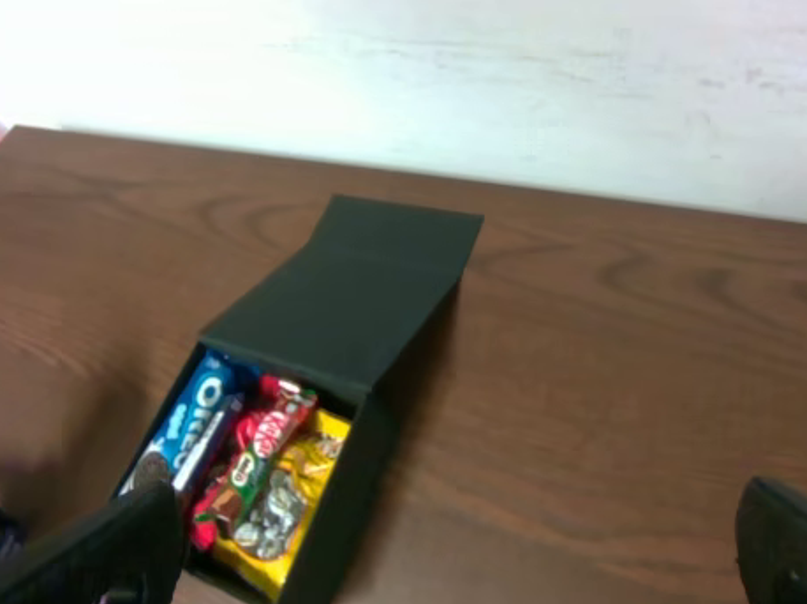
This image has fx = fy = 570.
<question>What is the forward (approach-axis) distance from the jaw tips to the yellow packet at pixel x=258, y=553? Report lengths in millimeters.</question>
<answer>about 269 millimeters</answer>
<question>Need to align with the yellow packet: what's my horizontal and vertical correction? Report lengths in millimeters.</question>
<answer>left by 160 millimeters, down by 301 millimeters</answer>
